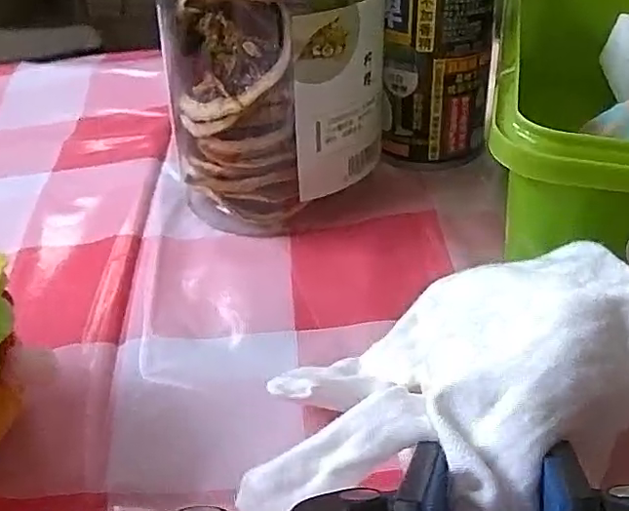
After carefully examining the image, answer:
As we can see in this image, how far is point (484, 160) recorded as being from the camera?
0.303 metres

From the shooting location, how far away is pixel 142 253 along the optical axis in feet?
0.871

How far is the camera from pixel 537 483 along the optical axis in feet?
0.436

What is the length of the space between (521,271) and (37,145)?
257 millimetres

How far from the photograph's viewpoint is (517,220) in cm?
20.8

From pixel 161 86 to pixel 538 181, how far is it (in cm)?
24.6

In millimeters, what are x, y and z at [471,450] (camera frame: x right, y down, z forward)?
(31, 39, 141)

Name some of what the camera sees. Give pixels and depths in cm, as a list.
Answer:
- white glove (530, 358): 15.0 cm
- dark can (441, 2): 26.0 cm
- gold-lidded jar (272, 65): 23.4 cm
- counter (326, 280): 24.6 cm

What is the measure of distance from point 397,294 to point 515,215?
0.050 metres

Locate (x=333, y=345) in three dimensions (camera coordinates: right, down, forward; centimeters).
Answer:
(0.5, 2.7, 22.2)

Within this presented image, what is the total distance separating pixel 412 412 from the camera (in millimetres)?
156

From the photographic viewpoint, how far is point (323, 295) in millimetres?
240

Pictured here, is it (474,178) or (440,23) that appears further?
(474,178)

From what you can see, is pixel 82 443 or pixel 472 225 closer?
pixel 82 443

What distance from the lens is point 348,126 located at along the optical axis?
25.6cm

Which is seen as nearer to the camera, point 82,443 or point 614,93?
point 82,443

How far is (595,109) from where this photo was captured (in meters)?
0.338
